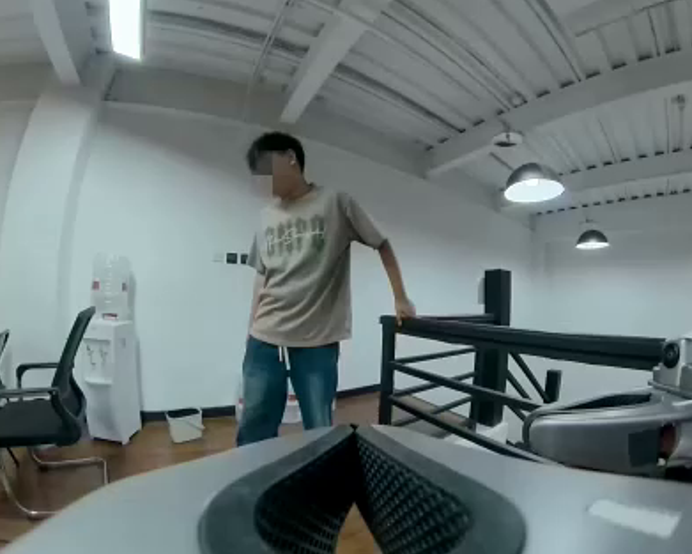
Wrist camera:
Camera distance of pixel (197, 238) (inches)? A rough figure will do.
72 inches.
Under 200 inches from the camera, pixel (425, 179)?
Yes.
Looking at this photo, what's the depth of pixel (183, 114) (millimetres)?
1731 millimetres.
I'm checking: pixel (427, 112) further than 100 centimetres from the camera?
Yes.
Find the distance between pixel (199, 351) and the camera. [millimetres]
1795 millimetres.
